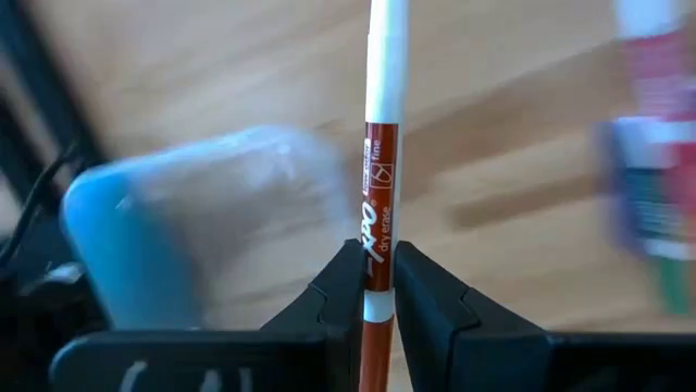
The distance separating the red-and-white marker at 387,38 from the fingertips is 6.3 centimeters.
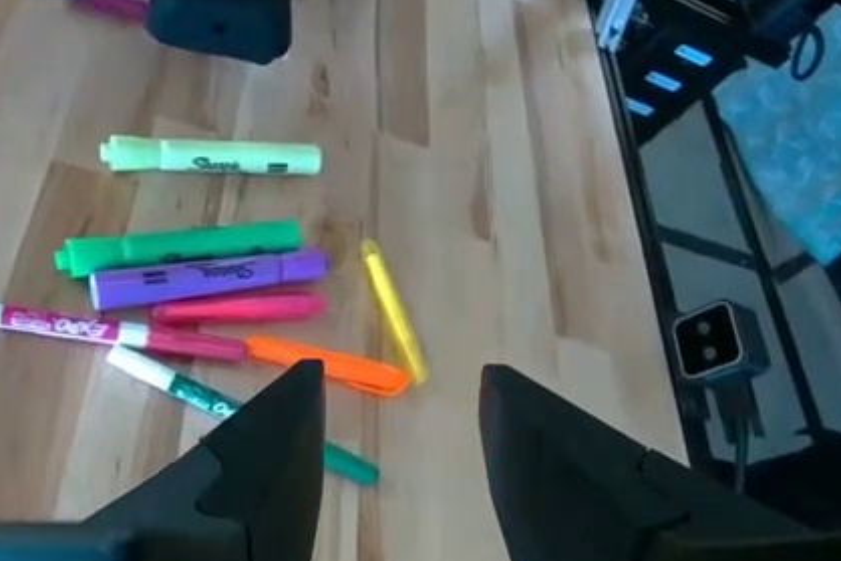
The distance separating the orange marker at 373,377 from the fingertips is 22.9 centimeters.
